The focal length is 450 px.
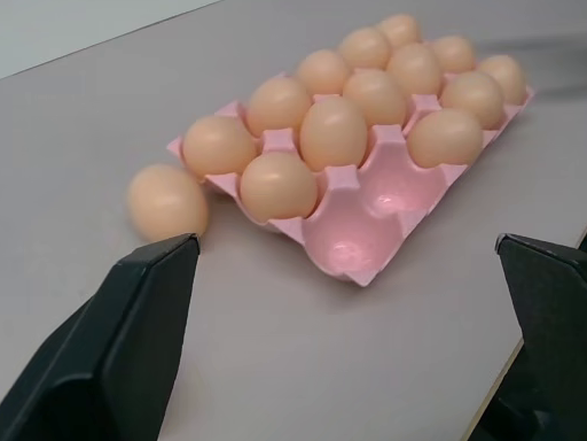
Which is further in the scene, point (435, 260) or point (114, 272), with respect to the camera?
point (435, 260)

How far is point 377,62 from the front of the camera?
0.308m

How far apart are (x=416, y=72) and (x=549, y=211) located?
12.2 centimetres

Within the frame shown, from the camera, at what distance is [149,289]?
0.240ft

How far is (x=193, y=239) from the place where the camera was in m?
0.096

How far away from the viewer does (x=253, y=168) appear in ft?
0.723

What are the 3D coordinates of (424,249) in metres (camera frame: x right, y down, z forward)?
(0.073, 0.016, 0.249)

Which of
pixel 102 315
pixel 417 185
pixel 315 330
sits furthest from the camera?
pixel 417 185

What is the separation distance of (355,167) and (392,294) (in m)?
0.069

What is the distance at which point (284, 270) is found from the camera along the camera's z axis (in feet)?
0.769

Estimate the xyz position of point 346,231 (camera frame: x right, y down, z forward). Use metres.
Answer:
(0.028, 0.006, 0.239)

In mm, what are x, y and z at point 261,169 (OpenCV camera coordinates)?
(-15, -24, 219)

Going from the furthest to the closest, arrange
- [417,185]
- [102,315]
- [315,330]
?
[417,185] > [315,330] > [102,315]

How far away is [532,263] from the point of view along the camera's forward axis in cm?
8.8

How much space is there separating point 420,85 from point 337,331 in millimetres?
171

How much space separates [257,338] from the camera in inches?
8.17

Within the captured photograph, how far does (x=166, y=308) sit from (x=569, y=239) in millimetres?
259

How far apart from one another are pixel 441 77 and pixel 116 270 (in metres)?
0.281

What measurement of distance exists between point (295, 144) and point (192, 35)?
20.1cm

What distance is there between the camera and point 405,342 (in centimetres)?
21.1

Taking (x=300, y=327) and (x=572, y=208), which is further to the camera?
(x=572, y=208)

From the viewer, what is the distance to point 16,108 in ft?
1.014

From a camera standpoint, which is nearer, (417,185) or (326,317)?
(326,317)
